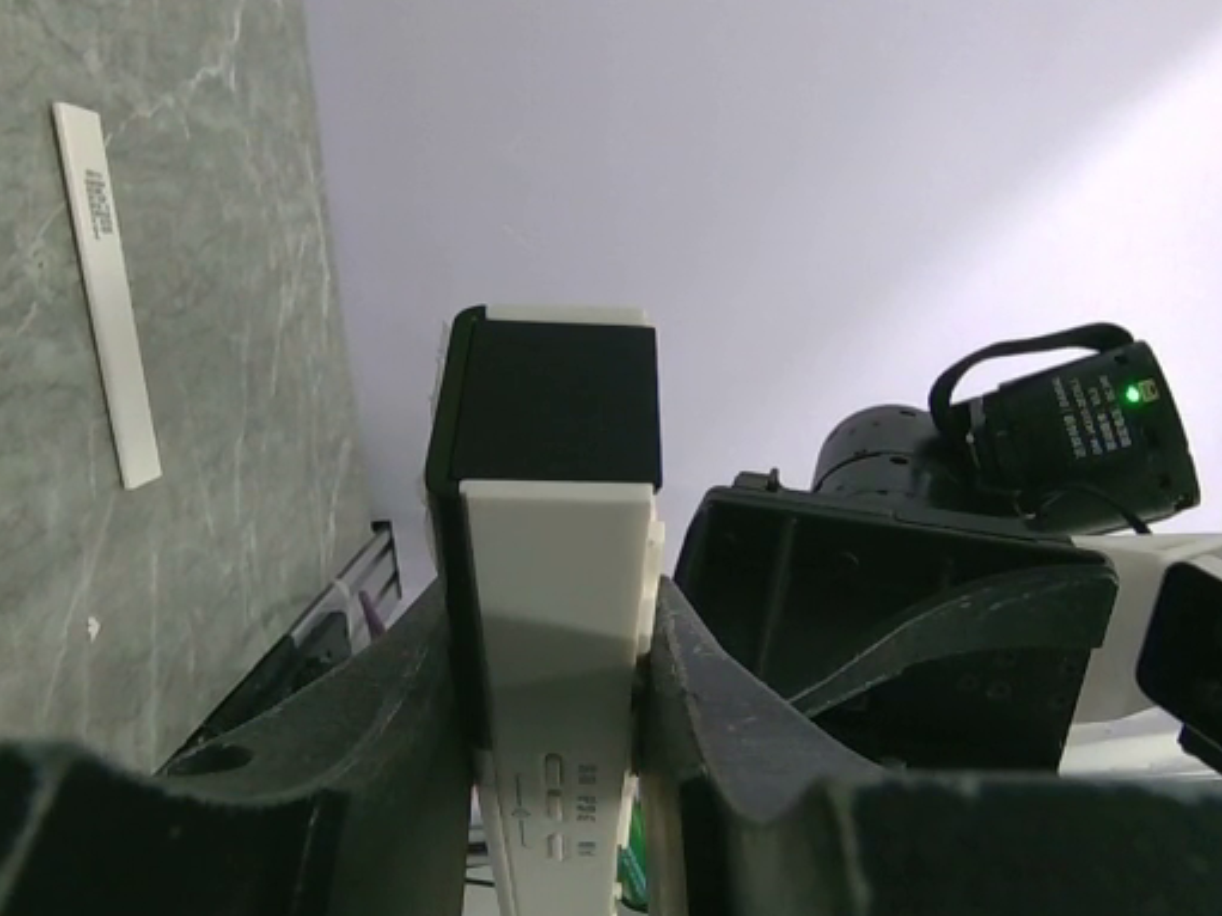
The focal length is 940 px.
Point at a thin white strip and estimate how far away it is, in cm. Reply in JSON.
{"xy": [77, 125], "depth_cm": 36.2}
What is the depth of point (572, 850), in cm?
14.8
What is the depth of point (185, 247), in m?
0.463
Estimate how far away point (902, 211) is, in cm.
76.9
